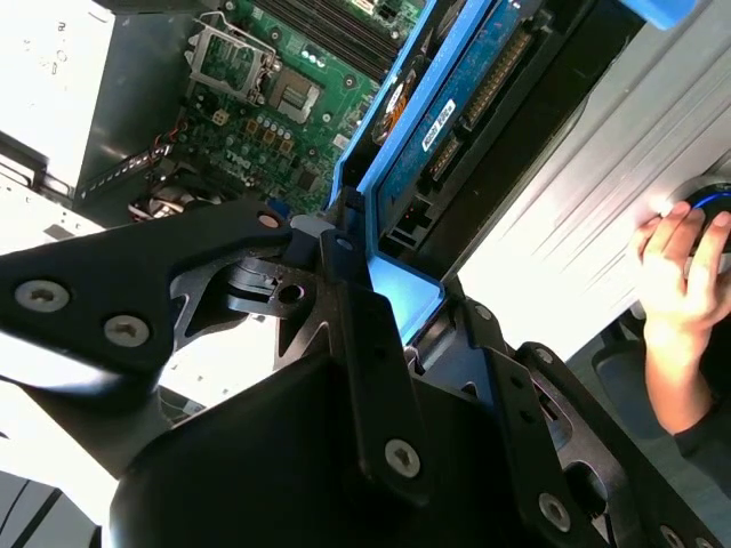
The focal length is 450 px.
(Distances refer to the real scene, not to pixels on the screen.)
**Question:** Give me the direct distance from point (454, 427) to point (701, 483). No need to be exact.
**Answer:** 2340 mm.

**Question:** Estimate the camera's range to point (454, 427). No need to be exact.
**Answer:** 84 mm.

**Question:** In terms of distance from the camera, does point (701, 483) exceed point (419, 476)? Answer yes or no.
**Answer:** Yes.

